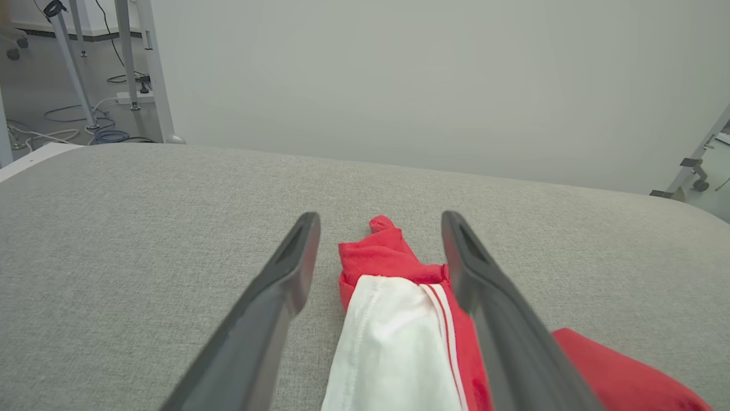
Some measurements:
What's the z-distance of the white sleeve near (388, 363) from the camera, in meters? about 0.17 m
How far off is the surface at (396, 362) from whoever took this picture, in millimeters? about 165 mm
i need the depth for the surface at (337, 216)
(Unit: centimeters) about 32 cm
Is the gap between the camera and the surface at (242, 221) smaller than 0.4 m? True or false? true
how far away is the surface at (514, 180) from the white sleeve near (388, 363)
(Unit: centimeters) about 41 cm
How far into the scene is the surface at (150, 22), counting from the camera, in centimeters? about 56 cm
